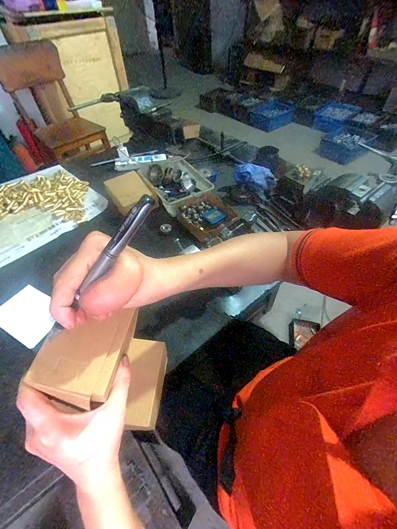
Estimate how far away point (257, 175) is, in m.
0.793
